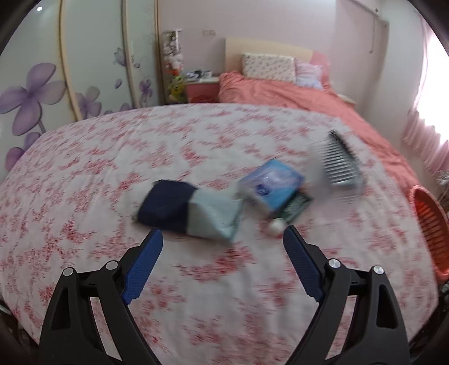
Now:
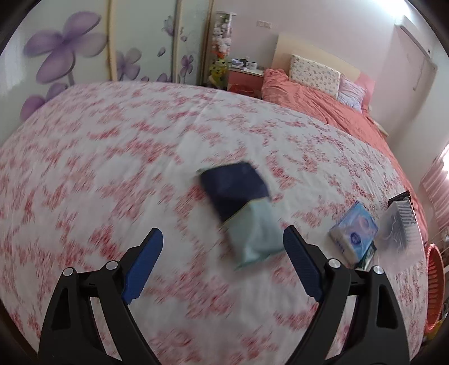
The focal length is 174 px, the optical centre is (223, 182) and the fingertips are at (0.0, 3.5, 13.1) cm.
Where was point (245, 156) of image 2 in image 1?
[164, 151]
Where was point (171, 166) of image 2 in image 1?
[109, 173]
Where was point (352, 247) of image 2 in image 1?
[260, 197]
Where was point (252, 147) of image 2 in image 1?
[171, 143]
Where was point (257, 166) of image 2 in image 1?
[171, 157]
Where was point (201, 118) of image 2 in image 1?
[136, 133]
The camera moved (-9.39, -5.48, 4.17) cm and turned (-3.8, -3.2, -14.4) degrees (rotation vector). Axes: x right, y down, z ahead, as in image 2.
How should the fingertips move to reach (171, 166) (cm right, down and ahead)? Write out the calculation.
Same point in image 1: (109, 173)
Lens distortion: too large to triangulate
Depth by eye: about 19.7 cm
Right of the camera: about -6.2 cm
Down from the camera: about -1.9 cm
From the fingertips = (right, down, depth) - fingertips = (-6.2, -1.9, 19.7) - (0.0, 3.5, 13.1) = (-6.2, -5.4, 6.6) cm
Would the fingertips close on that exact spot? no
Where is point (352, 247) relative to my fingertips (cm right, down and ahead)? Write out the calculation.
Same point in image 1: (260, 197)
Lens distortion: too large to triangulate
Depth by eye: about 14.1 cm
Right of the camera: about 14.0 cm
Down from the camera: about 7.0 cm
From the fingertips = (right, down, depth) - fingertips = (14.0, 7.0, 14.1) - (0.0, 3.5, 13.1) = (14.0, 3.5, 1.0) cm
Would the fingertips close on that exact spot? no
